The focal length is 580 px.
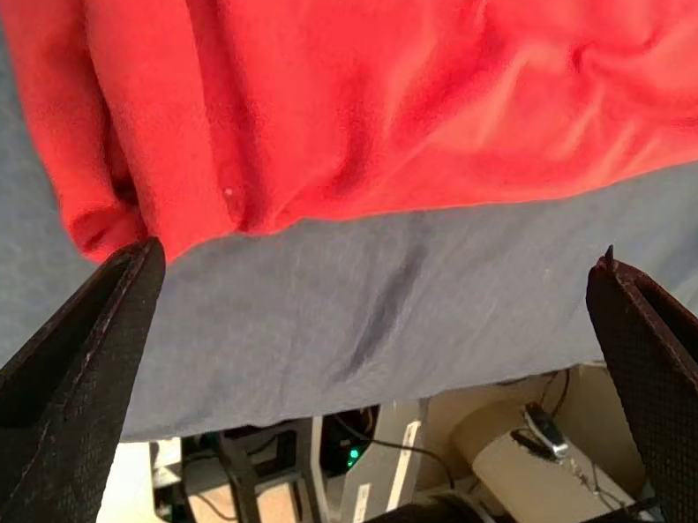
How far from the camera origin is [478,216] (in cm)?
23.4

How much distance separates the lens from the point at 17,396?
0.080m

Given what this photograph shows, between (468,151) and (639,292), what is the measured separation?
0.082 meters

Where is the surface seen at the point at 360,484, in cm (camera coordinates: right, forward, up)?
(1.7, 89.0, -35.2)

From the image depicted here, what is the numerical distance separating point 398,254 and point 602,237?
0.124 metres

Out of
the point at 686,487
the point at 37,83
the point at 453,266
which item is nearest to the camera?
the point at 686,487

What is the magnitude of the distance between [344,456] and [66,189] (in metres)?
0.788

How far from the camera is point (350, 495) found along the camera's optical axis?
88.5 centimetres

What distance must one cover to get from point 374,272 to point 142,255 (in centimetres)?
12.4

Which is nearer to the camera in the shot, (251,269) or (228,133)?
(228,133)

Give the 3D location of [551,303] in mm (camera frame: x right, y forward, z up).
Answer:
(106, 303, -22)

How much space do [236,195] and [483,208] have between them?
0.380 ft

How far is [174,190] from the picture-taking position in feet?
0.444

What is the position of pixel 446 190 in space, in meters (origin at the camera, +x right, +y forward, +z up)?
(0.030, 0.181, 0.022)

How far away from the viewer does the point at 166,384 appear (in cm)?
20.3

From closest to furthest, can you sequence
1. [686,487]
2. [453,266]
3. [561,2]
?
[686,487] < [561,2] < [453,266]

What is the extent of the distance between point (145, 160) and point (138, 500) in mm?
659

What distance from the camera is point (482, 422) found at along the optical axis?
1.427 meters

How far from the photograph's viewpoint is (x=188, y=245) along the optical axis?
148 mm

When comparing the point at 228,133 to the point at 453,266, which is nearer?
the point at 228,133

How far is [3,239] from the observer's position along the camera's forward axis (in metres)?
0.142

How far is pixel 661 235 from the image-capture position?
12.44 inches
